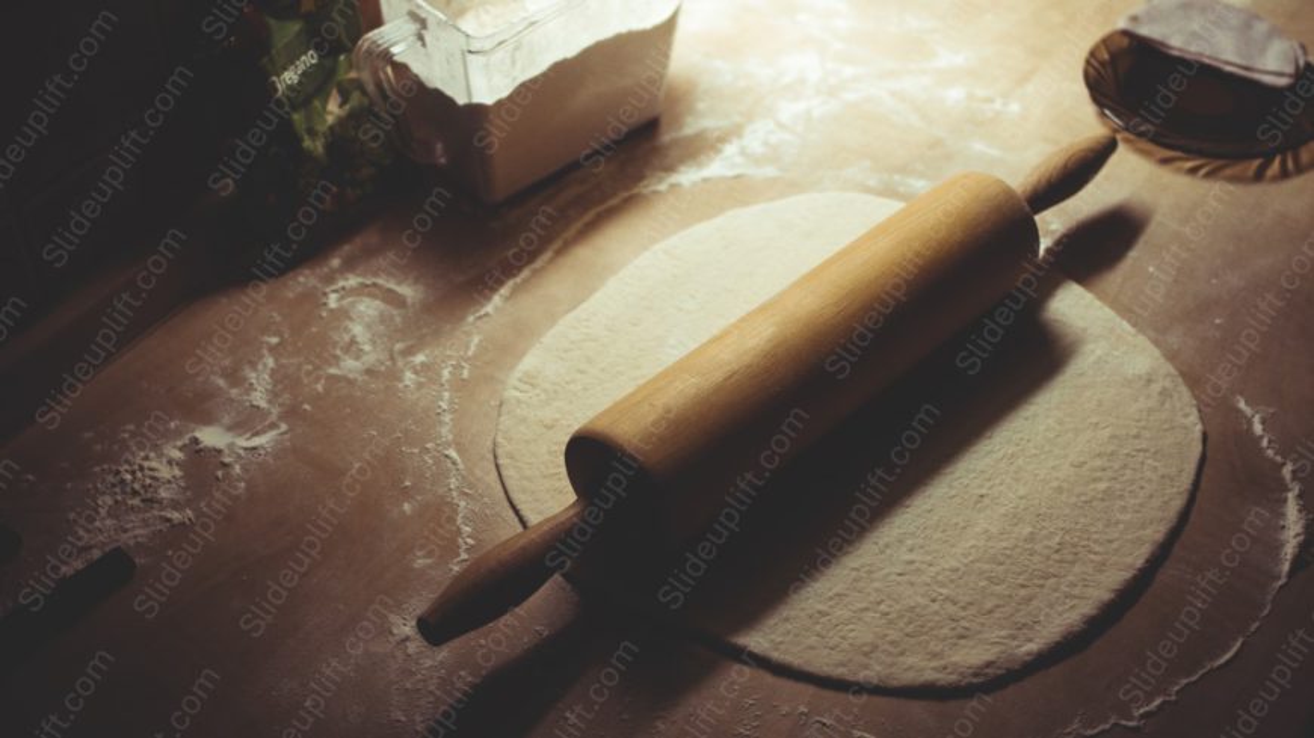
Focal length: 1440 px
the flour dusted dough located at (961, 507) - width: 338 mm.
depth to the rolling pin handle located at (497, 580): 627 mm.
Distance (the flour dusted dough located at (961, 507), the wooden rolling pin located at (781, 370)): 125 mm.
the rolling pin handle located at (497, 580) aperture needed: 27 mm.
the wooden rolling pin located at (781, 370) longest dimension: 407 mm.
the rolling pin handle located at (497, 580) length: 91 mm.
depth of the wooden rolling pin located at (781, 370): 683 mm.
